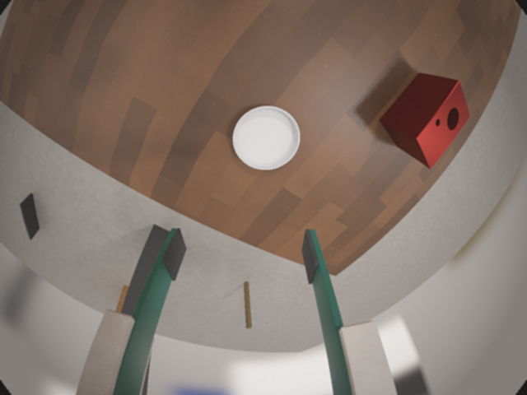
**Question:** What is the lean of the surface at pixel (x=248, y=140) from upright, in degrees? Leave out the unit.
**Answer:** 90

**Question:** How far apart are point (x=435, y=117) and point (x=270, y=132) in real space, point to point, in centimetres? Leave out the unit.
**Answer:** 16.7

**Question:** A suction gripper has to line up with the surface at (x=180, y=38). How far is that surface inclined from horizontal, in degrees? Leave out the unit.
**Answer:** 0

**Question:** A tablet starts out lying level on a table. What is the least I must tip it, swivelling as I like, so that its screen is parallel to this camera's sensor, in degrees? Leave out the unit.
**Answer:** 35

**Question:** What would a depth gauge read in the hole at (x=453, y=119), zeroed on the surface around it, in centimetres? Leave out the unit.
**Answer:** 1.3

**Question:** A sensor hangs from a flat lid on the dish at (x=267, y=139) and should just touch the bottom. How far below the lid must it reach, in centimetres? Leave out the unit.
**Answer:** 0.8

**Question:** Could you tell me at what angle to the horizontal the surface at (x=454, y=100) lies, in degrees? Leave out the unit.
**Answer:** 0

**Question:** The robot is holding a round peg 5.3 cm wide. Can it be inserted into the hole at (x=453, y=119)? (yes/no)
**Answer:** no

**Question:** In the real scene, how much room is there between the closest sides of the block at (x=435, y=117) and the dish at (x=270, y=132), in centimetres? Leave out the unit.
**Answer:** 10.1

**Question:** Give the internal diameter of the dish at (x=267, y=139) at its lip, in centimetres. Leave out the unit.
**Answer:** 6.2

